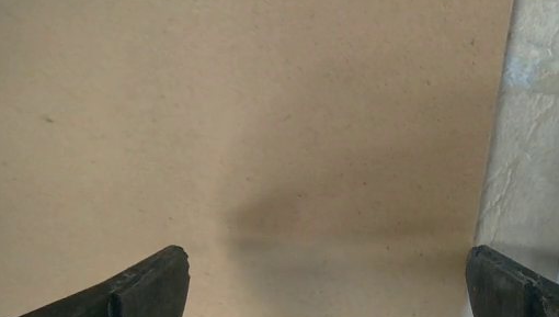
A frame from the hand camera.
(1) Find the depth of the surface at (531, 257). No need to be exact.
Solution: Roughly 6 inches from the viewpoint.
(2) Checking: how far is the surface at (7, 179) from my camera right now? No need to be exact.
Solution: About 8 inches from the camera.
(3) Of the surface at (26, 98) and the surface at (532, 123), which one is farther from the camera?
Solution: The surface at (26, 98) is further away.
